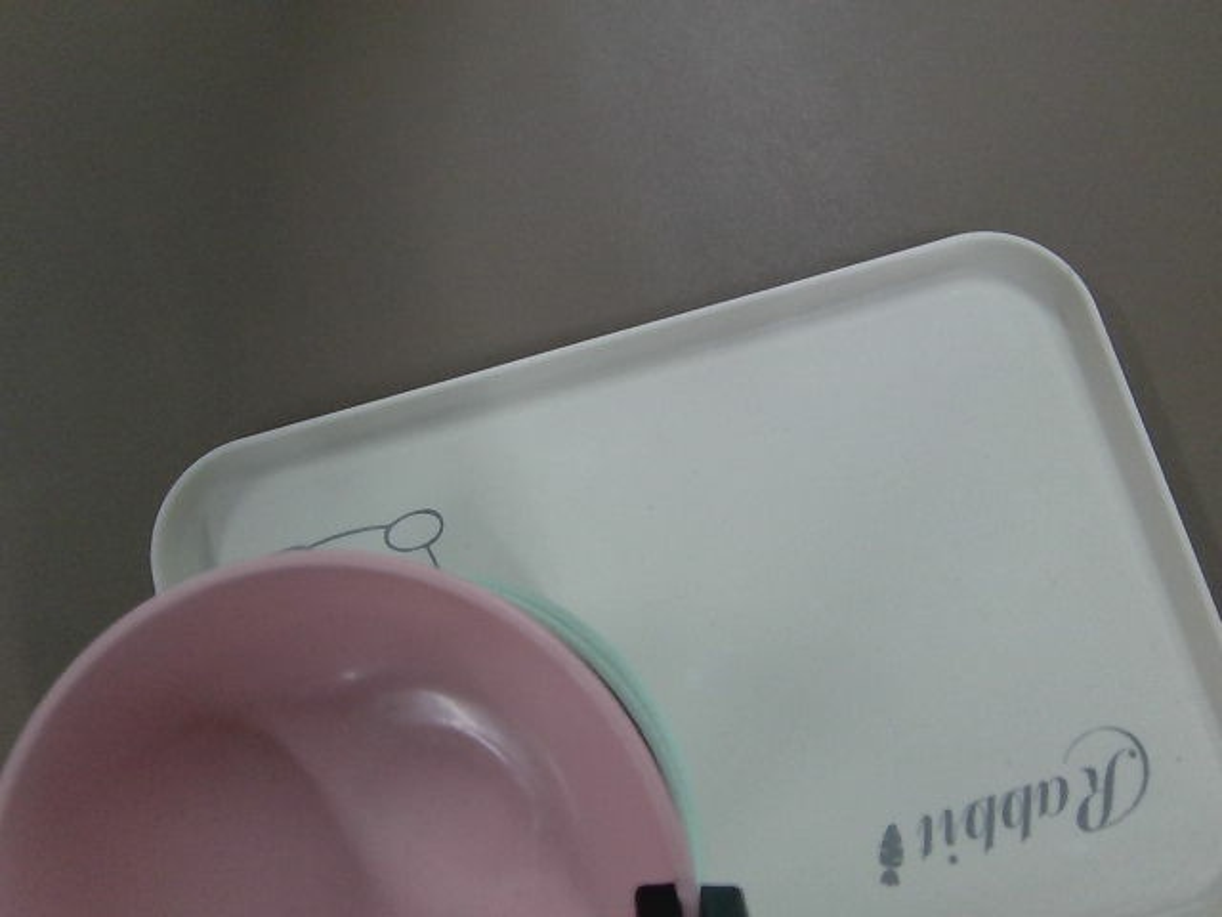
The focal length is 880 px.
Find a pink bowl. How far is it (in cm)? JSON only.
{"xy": [308, 734], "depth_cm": 21.0}
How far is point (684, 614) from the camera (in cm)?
27.6
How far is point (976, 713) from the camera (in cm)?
26.8
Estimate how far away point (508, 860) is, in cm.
21.3
